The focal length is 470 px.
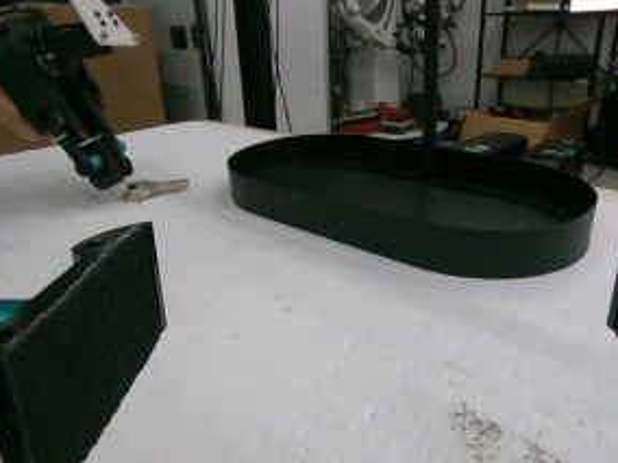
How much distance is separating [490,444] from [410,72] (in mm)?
3411

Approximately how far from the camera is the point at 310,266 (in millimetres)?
286

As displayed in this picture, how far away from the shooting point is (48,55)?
36.9 cm

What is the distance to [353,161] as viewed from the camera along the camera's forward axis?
470mm

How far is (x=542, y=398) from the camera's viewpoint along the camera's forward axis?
17.7 cm

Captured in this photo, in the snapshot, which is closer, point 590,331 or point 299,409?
point 299,409

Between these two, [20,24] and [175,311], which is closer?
[175,311]

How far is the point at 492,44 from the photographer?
10.335 ft

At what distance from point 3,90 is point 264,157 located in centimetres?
21.5

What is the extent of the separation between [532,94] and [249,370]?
3277mm

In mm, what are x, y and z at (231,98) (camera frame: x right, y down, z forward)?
(-287, -501, 1788)

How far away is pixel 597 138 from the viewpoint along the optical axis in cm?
251.3

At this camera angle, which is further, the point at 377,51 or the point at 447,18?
the point at 447,18

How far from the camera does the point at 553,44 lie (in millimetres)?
2912

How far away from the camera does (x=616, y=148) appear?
244.6 centimetres

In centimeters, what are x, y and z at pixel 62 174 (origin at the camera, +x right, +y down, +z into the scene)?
(-25.4, -5.9, 49.9)

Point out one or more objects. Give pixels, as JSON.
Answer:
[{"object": "tray", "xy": [416, 216]}]

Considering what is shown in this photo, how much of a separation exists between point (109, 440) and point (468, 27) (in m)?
3.537
